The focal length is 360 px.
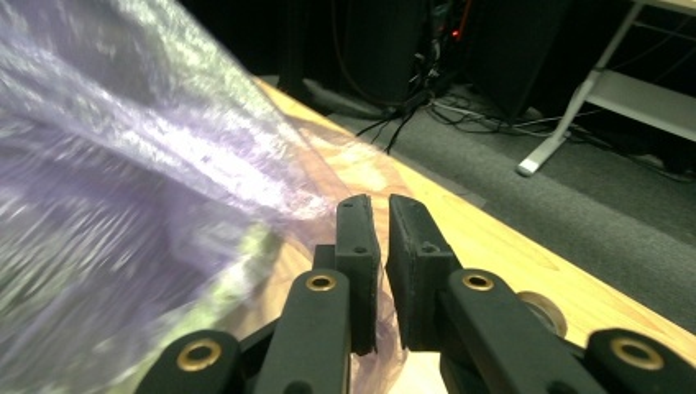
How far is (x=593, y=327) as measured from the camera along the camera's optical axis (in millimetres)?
310

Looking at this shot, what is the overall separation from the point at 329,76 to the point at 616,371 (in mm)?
1628

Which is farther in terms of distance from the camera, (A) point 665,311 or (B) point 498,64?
(B) point 498,64

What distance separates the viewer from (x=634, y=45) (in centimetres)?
142.2

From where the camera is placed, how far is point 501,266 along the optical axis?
347mm

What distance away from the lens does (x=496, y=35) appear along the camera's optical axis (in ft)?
5.288

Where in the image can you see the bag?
[150,187]

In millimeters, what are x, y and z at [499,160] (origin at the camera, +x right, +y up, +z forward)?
(679, 164, 1585)

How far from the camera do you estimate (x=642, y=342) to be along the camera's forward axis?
0.055m

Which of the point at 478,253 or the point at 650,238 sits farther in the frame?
the point at 650,238

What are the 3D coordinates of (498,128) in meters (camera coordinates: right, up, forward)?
(0.750, 0.339, 1.769)

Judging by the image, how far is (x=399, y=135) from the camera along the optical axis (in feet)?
5.423

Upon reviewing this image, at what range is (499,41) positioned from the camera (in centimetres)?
160.3

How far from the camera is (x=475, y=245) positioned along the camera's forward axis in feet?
1.193

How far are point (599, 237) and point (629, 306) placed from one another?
3.889 ft

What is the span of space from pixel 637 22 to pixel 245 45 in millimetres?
1518

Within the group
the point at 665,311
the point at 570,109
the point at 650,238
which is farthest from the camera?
the point at 570,109

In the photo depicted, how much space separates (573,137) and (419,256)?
2.024 metres
